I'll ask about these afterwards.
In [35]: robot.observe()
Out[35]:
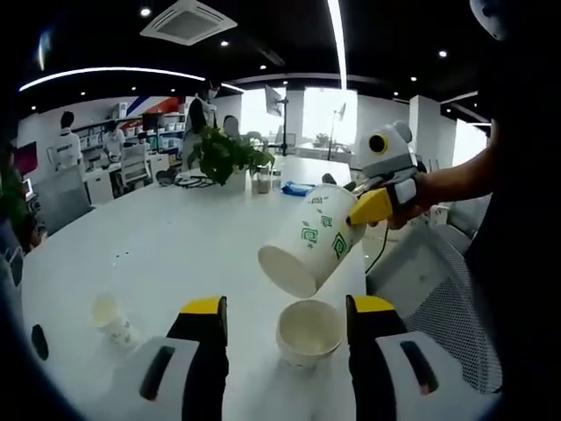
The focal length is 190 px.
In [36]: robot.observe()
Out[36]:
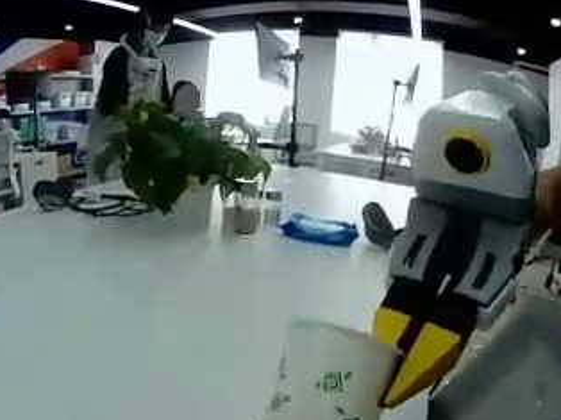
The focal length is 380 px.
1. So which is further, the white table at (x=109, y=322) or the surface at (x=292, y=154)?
The surface at (x=292, y=154).
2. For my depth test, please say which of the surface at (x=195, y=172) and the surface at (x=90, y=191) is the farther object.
The surface at (x=90, y=191).
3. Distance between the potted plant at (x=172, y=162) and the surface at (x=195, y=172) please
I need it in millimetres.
About 70 millimetres.
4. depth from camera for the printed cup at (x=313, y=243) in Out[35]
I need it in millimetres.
About 126 millimetres.
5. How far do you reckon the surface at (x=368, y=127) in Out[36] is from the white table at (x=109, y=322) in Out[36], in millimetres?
About 4367 millimetres.
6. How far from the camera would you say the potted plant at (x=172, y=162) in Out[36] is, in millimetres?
About 789 millimetres.
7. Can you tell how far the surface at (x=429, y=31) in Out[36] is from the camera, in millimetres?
About 5027 millimetres.
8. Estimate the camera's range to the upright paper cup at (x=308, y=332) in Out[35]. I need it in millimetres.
About 171 millimetres.
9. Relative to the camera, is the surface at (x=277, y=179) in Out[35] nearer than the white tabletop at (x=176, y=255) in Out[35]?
No.
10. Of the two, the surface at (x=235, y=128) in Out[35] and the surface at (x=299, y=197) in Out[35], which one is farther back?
The surface at (x=235, y=128) in Out[35].
